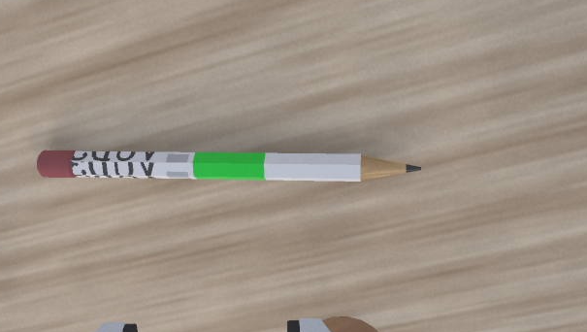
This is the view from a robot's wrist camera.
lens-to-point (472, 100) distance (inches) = 7.5
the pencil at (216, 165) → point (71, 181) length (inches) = 2.0
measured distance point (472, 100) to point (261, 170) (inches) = 2.5
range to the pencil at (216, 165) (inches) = 7.8
